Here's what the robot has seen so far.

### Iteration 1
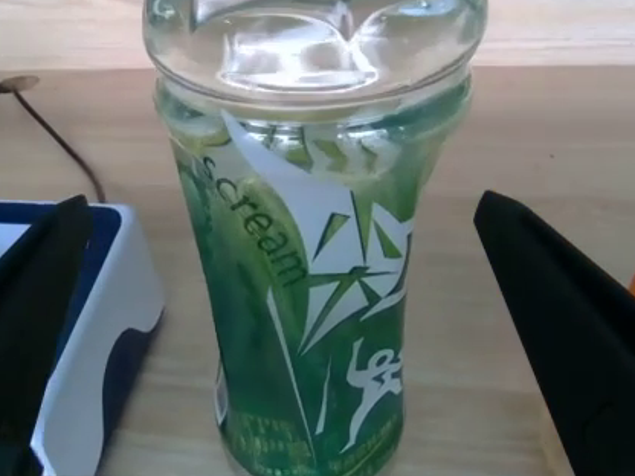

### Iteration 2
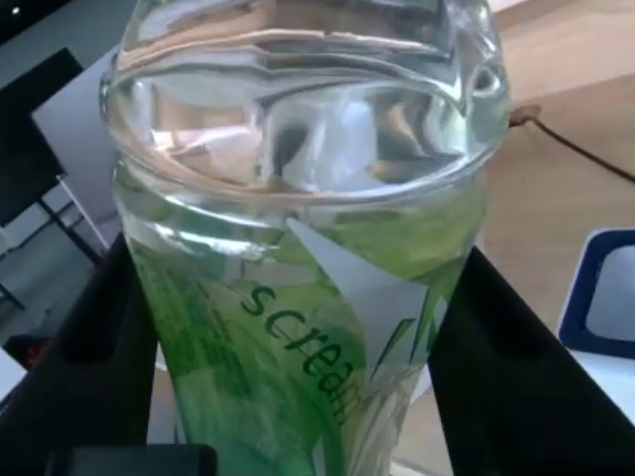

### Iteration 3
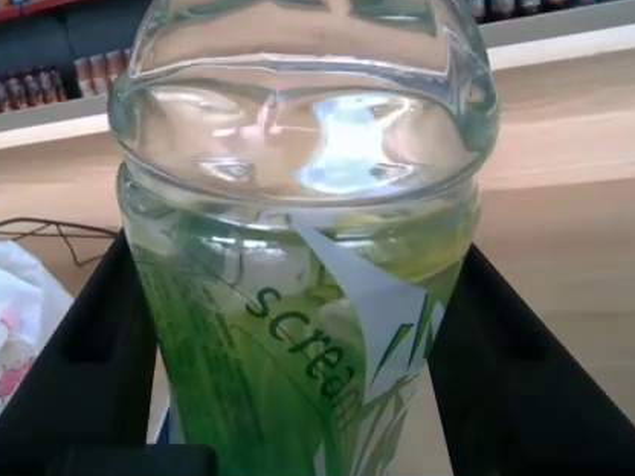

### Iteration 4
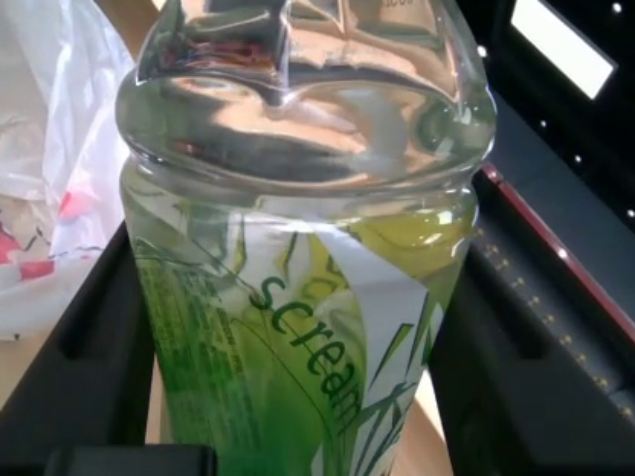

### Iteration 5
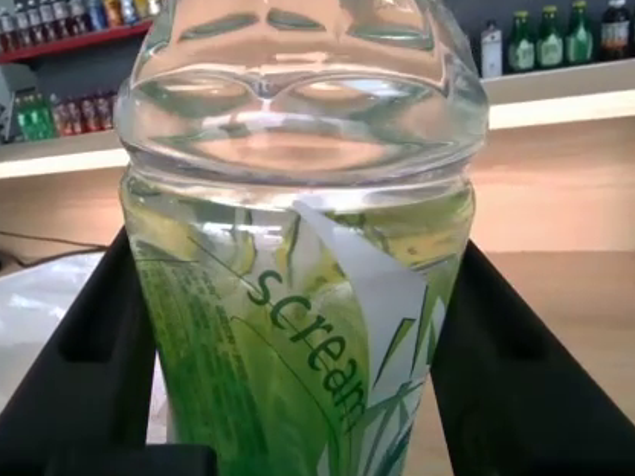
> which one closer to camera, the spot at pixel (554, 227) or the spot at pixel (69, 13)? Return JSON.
{"value": "spot at pixel (554, 227)"}
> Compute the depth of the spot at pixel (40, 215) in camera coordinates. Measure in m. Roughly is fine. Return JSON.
{"value_m": 0.69}
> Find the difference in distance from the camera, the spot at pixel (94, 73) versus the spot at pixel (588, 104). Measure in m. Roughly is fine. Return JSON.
{"value_m": 1.71}
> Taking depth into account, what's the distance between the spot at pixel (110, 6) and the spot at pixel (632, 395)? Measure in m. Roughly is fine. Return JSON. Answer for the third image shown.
{"value_m": 2.25}
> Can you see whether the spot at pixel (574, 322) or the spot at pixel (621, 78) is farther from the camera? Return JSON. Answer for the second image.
{"value": "spot at pixel (621, 78)"}
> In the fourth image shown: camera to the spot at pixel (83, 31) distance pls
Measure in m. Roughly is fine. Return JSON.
{"value_m": 0.31}
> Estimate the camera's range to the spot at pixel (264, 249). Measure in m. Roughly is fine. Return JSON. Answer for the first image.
{"value_m": 0.11}
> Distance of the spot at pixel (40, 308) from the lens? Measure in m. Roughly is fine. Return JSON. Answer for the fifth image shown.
{"value_m": 0.32}
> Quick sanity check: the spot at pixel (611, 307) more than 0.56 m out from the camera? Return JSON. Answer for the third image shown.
{"value": false}
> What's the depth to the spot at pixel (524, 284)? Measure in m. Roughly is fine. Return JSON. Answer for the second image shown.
{"value_m": 0.46}
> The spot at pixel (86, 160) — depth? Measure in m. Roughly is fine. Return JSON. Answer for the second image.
{"value_m": 1.06}
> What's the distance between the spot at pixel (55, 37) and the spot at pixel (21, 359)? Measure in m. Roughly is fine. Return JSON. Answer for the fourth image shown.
{"value_m": 0.21}
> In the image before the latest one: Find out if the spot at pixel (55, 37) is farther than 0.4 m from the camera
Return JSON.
{"value": false}
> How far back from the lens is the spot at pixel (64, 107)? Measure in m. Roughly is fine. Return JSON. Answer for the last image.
{"value_m": 1.97}
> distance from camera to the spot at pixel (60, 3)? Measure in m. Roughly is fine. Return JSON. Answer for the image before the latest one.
{"value_m": 0.29}
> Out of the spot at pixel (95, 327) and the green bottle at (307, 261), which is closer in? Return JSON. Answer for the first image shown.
{"value": "green bottle at (307, 261)"}
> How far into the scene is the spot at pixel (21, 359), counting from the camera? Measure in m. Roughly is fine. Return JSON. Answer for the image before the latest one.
{"value_m": 0.27}
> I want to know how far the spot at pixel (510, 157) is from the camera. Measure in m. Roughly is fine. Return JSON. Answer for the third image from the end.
{"value_m": 0.56}
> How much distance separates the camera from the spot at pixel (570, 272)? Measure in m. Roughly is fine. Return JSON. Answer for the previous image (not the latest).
{"value_m": 2.48}
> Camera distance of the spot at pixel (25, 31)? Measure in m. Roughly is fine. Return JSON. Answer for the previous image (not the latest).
{"value_m": 0.30}
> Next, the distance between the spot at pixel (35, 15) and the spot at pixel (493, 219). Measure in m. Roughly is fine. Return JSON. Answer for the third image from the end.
{"value_m": 2.21}
